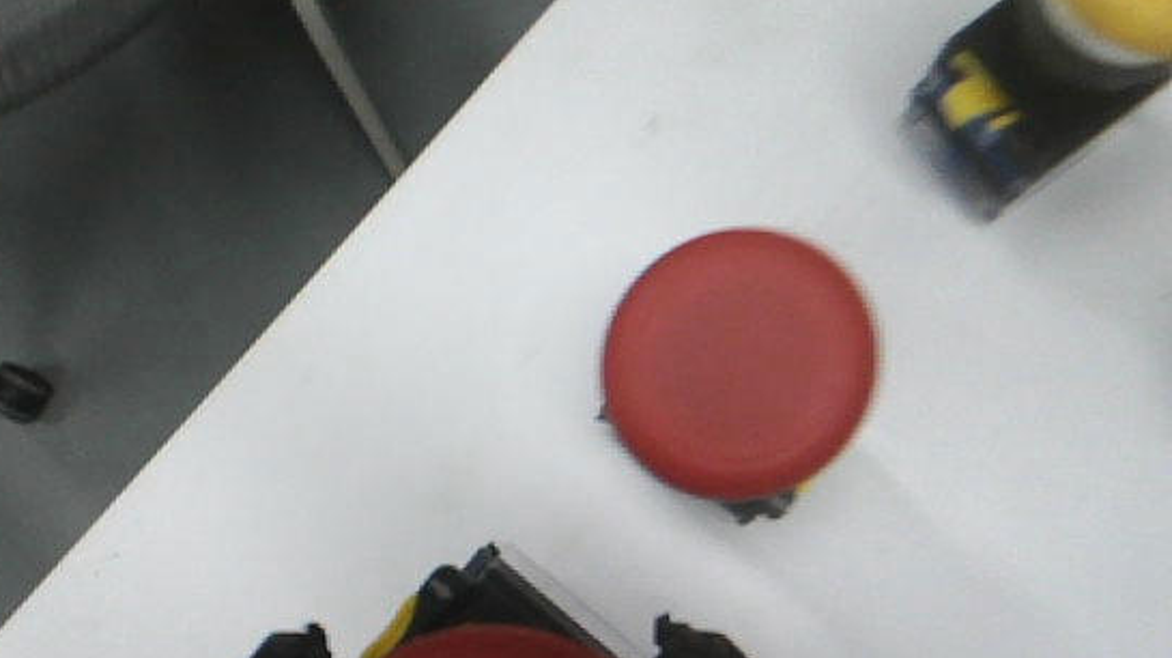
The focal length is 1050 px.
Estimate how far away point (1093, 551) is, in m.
0.21
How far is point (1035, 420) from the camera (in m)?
0.21
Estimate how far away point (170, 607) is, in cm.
23.8
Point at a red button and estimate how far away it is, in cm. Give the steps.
Position in the image: (738, 358)
Edges: (642, 461), (838, 265)
Apparent span = sqrt((838 - 642)^2 + (461 - 265)^2) = 277 px
Physical span ≈ 3.8 cm
Distance from the camera = focal length * physical span / apparent span = 1050 * 3.8 / 277 = 14.4 cm
